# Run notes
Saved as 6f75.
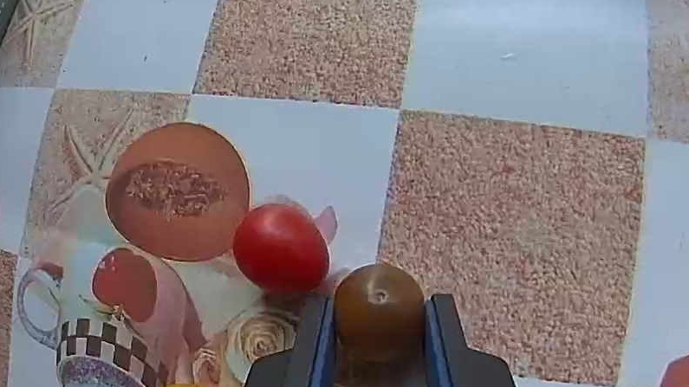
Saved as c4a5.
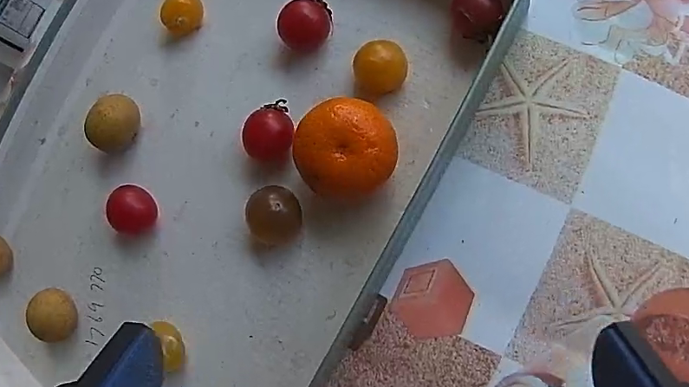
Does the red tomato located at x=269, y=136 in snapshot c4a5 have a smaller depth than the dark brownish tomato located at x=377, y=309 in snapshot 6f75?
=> no
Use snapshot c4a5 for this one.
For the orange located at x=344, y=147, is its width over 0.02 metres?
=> yes
